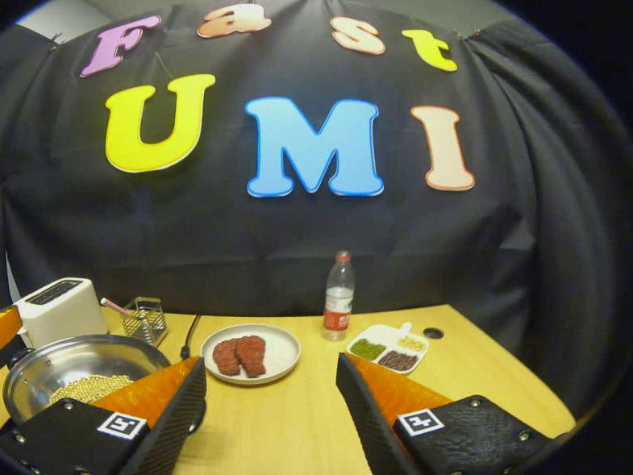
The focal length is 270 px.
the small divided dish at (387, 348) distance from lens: 0.483 m.
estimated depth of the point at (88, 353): 0.232 m.
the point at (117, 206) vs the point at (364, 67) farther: The point at (364, 67).
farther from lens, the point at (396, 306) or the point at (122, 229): The point at (396, 306).
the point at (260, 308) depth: 0.679 m.
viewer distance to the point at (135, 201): 0.553 m.
